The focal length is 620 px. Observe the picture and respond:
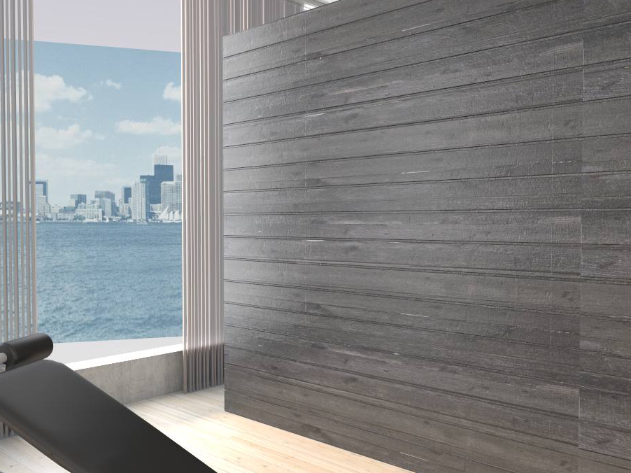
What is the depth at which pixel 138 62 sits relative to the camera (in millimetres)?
31297

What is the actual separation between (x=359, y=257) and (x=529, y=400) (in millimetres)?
963

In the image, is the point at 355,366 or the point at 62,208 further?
the point at 62,208

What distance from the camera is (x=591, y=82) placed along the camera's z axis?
2184mm

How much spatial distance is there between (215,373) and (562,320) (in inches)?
97.9

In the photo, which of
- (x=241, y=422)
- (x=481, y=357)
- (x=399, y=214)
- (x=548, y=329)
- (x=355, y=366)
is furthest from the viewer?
(x=241, y=422)

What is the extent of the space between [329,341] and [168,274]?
98.5ft

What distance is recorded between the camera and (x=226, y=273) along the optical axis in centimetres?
354

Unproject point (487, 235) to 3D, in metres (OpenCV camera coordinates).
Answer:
(0.68, 0.00, 2.46)

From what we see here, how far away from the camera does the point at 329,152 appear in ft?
9.84

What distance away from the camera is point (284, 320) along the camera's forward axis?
10.6ft

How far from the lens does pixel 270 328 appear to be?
3303 millimetres

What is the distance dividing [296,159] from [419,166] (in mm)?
736

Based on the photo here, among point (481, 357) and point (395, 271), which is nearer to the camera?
point (481, 357)

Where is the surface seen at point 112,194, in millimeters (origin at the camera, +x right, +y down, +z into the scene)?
(-10211, -2091, 31080)

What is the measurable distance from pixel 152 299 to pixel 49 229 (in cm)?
607

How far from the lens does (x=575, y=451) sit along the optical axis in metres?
2.24

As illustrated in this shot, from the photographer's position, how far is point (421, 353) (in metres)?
2.67

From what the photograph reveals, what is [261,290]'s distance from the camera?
3342 mm

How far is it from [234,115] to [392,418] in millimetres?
1829

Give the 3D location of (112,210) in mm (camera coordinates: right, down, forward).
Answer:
(-10182, -1319, 31099)

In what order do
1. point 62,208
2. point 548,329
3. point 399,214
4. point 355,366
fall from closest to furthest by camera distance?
1. point 548,329
2. point 399,214
3. point 355,366
4. point 62,208

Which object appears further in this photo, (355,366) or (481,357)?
(355,366)
